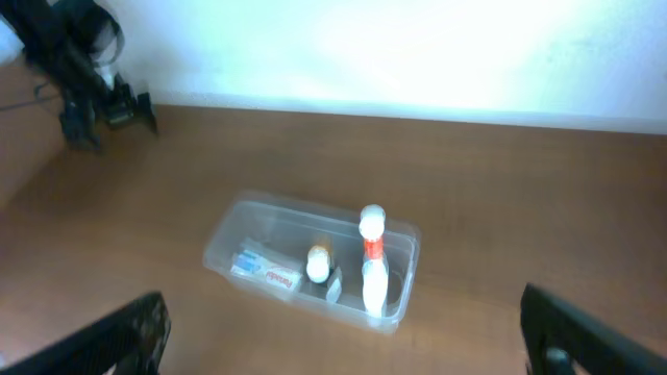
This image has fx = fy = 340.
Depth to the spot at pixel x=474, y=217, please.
Approximately 61.6cm.
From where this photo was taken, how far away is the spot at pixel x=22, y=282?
It's 68.3cm away.
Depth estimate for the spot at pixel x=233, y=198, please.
Depth: 73.7cm.
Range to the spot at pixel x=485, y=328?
Close to 49.4cm.
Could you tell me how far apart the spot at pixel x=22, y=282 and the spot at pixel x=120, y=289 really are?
That's roughly 23.4cm.
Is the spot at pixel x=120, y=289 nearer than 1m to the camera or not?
Yes.
